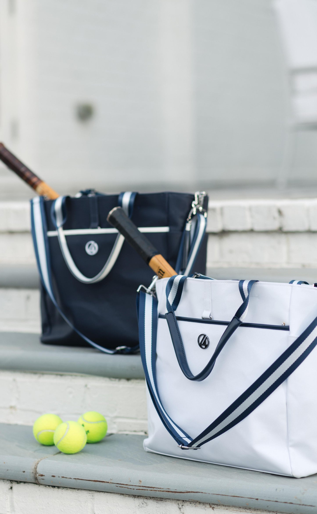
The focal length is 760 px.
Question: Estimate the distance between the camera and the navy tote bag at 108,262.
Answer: 1.76 metres

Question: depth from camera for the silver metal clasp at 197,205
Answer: 1.78 metres

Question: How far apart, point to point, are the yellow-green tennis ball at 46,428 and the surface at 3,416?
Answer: 0.25 metres

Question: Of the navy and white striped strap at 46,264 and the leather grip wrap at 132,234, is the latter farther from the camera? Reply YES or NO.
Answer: NO

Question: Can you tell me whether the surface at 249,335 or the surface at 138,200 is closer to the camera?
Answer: the surface at 249,335

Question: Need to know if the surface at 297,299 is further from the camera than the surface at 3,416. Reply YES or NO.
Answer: NO

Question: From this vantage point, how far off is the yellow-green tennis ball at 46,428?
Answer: 1.59 metres

